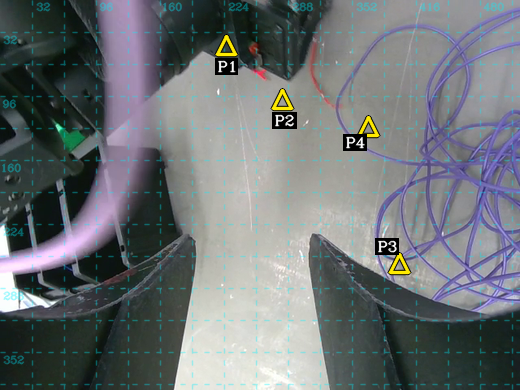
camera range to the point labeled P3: 24.3 cm.
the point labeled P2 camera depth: 29.4 cm.
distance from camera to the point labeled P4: 25.0 cm.
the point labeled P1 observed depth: 21.8 cm.
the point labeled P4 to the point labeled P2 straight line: 8.6 cm.
